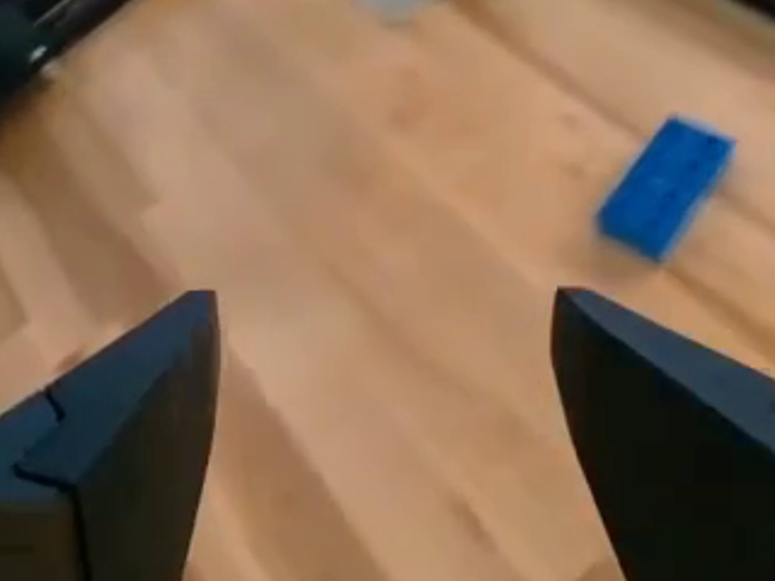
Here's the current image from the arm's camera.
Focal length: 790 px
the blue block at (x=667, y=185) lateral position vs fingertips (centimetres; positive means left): -15
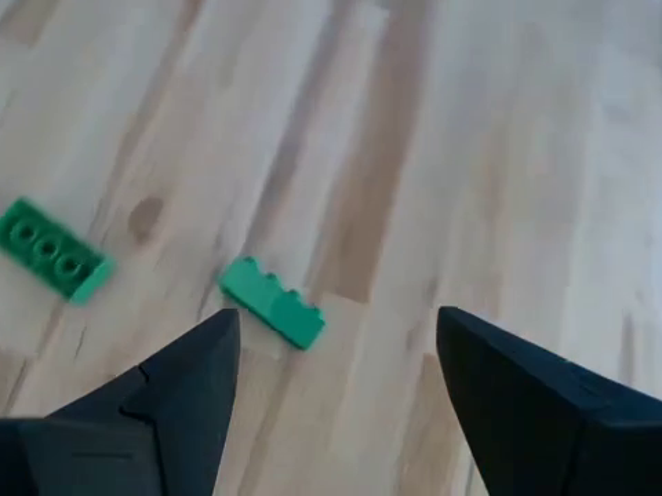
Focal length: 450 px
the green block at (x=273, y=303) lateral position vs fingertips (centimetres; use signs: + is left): 3
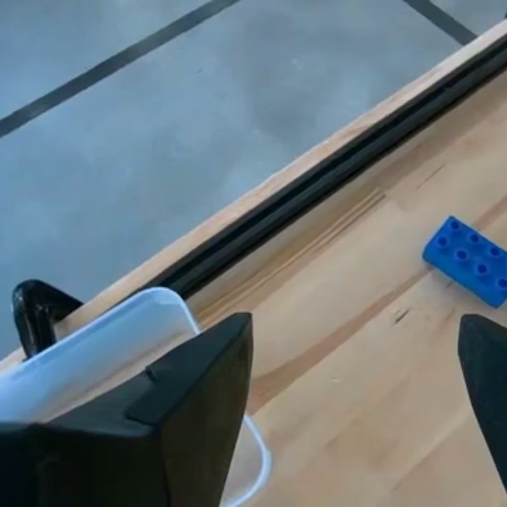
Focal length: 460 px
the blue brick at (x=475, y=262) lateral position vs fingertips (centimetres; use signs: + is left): -9
